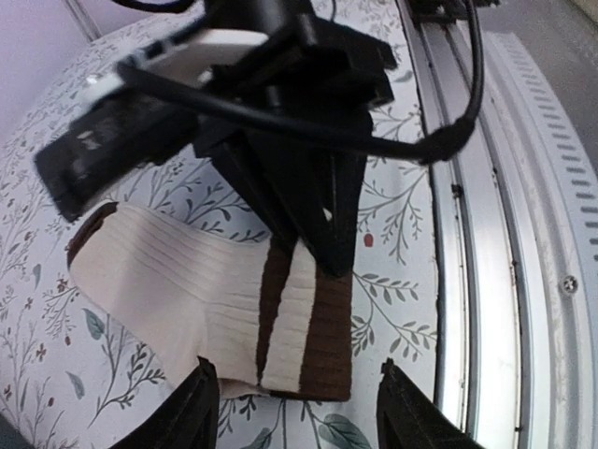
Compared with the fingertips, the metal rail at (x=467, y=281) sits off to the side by 8.9 cm to the right.
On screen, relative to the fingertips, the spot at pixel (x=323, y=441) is lower.
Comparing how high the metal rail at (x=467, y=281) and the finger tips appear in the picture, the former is higher.
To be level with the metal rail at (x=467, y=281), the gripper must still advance 5.8 cm.
